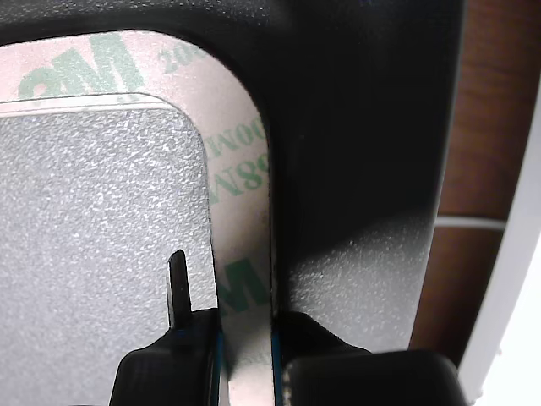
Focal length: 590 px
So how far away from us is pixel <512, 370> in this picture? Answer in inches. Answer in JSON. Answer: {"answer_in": 8.9}
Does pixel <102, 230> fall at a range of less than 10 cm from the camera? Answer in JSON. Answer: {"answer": false}
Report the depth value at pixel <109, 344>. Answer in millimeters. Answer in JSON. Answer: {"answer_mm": 160}
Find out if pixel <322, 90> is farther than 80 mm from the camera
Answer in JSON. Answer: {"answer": true}
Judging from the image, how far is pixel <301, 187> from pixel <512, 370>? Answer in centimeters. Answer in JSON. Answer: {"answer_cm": 15.6}
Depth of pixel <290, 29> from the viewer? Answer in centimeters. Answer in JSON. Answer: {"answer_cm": 10.8}
